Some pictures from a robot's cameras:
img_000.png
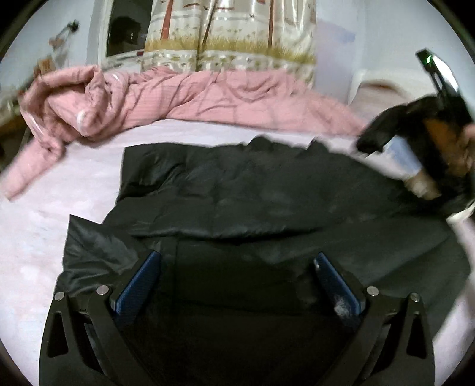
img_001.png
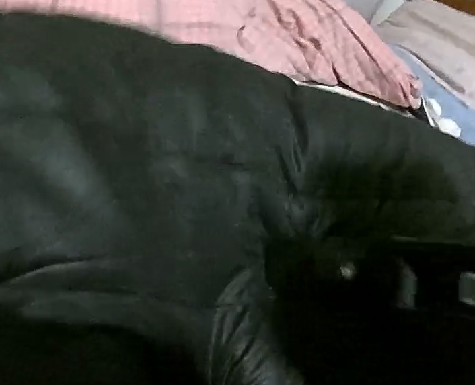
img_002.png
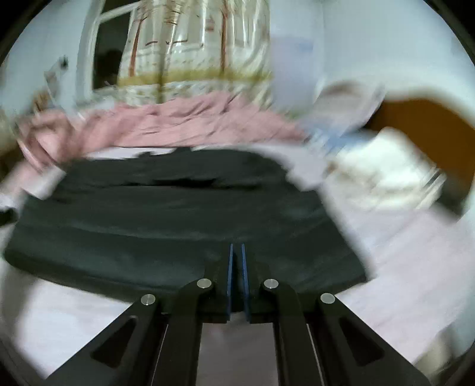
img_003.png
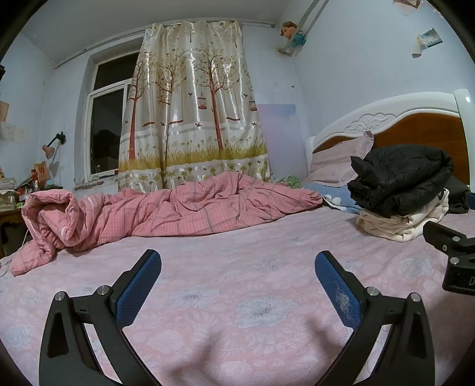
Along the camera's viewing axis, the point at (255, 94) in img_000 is 25 in out.
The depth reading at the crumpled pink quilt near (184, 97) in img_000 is 22 in.
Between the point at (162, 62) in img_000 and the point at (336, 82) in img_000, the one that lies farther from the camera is the point at (336, 82) in img_000.
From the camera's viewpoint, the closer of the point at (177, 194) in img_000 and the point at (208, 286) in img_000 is the point at (208, 286) in img_000.
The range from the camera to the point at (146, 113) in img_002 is 28 in.
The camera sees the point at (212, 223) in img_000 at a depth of 6 in.
